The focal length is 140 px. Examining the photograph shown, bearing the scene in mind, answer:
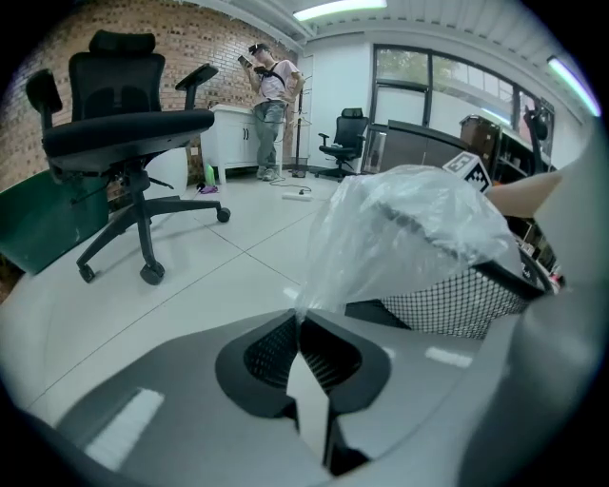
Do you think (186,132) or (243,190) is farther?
(243,190)

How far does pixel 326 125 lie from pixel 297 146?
655 mm

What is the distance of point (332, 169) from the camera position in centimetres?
217.3

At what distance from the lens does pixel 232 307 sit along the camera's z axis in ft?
0.953

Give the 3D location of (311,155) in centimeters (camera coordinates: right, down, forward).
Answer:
(21.3, -163.7, 246.0)

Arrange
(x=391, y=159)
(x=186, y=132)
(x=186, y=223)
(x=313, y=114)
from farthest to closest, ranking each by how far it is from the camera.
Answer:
(x=313, y=114), (x=391, y=159), (x=186, y=223), (x=186, y=132)

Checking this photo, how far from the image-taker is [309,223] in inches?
26.39

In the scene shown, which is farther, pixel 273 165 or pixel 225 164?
pixel 273 165

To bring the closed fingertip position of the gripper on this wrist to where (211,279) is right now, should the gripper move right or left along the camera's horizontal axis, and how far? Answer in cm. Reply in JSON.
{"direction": "left", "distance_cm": 24.9}

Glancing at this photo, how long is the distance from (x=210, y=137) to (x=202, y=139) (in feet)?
0.787

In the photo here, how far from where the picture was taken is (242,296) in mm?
319

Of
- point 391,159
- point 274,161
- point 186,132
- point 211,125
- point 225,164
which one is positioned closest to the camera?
point 186,132

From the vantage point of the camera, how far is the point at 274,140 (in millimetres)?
1310

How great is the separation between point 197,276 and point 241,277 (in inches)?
5.16

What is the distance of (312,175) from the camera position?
2.125 m

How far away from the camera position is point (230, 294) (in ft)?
1.048

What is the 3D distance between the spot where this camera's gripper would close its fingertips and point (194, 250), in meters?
0.505

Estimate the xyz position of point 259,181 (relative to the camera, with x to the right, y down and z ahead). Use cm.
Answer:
(-45.5, -68.0, 149.4)

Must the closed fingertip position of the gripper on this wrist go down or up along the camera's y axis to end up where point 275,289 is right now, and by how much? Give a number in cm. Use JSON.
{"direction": "down", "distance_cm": 6.5}

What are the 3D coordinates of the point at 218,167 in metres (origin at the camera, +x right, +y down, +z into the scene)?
(-0.846, -0.772, 1.273)

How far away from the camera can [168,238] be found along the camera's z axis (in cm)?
48.6

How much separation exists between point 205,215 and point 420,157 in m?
1.732

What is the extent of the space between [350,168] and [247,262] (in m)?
2.295

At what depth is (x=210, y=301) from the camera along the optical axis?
293 millimetres

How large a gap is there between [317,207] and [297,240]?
395 mm

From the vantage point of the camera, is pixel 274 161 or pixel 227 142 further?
pixel 274 161

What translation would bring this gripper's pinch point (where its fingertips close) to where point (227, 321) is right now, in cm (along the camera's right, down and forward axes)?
(-16.0, 11.3, 15.2)
